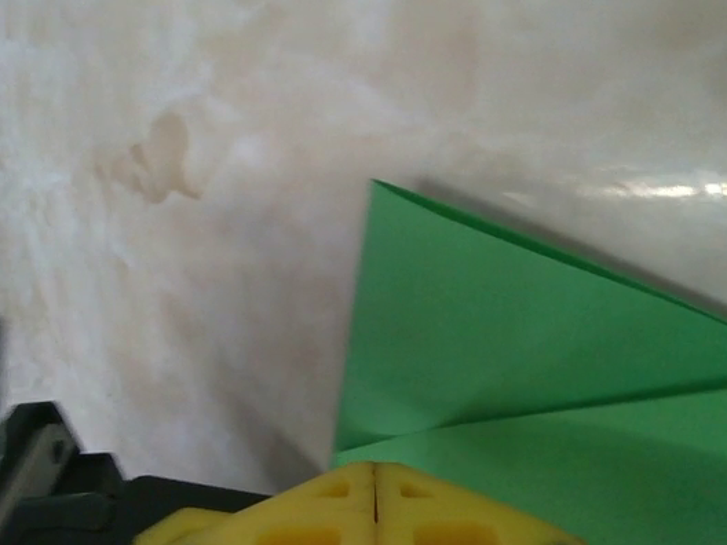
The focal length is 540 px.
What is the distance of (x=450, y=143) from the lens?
0.312 ft

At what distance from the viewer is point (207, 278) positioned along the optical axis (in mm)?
162

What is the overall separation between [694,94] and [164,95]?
0.142 m

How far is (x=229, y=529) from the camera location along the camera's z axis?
0.068 metres

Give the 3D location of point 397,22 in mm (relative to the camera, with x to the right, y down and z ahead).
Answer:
(6, -45, 99)

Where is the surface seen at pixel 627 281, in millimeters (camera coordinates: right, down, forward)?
(38, 1, 76)

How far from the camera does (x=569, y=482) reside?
84 mm

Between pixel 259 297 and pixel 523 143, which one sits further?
pixel 259 297

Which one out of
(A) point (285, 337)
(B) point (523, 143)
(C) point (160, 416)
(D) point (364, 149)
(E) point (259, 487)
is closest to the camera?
(B) point (523, 143)

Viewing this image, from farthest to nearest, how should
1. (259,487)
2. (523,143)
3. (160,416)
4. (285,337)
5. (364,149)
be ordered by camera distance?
(160,416) → (259,487) → (285,337) → (364,149) → (523,143)

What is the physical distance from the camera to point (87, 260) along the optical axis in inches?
9.18

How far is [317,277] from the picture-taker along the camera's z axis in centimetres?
12.6

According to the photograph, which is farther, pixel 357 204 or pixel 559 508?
pixel 357 204

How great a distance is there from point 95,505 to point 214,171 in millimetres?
87

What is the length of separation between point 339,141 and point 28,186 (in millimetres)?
233

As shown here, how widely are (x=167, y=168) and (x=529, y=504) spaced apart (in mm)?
139

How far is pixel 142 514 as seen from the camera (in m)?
0.114

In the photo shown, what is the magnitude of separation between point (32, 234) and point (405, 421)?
26.0cm

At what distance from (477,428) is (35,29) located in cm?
24.8

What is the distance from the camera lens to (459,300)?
0.094 metres

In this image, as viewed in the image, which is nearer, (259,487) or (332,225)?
(332,225)

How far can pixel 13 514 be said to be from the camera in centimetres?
11.2

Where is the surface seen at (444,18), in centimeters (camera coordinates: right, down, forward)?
(1.4, -4.3, 9.2)
